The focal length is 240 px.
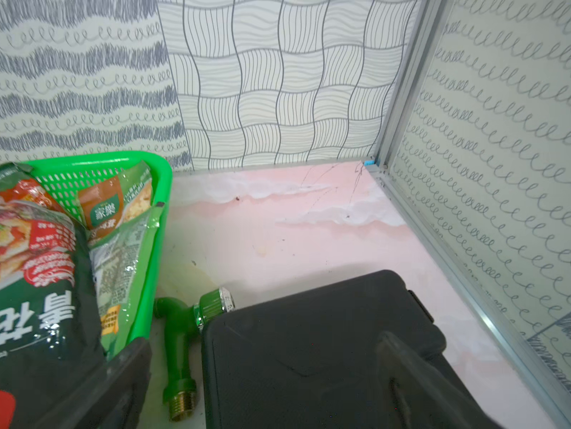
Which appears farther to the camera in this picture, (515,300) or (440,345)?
(515,300)

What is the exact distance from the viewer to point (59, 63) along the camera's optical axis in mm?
311

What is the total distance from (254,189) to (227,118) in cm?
13.0

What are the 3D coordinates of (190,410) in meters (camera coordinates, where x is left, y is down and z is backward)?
(0.078, 0.149, -0.190)

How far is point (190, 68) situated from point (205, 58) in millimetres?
28

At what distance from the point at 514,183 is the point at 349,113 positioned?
0.26 m

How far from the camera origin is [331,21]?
36.5 cm

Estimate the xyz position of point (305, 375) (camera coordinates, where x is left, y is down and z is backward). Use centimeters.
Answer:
(-1.3, 10.4, -17.1)

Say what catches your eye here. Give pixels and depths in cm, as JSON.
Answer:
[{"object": "black case", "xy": [322, 334], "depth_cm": 19.2}]

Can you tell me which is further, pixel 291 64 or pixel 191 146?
pixel 191 146

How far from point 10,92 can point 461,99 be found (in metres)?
0.67

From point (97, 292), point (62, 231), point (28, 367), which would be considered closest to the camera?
point (28, 367)

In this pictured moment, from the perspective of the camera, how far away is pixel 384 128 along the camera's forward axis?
0.49m

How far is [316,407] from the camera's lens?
0.16 m

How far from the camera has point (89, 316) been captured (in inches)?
6.85

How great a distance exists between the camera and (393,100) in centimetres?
46.0

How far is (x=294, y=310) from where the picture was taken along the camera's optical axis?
0.664ft

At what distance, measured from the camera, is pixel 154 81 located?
35.5cm
